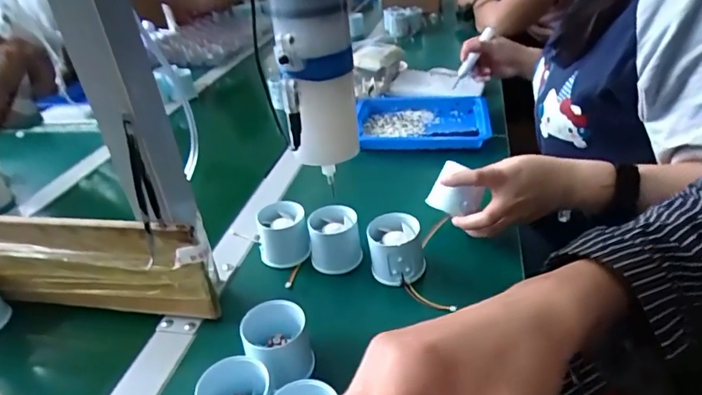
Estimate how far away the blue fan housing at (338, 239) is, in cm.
50.5
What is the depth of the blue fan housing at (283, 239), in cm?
52.5
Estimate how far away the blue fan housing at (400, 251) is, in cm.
48.2
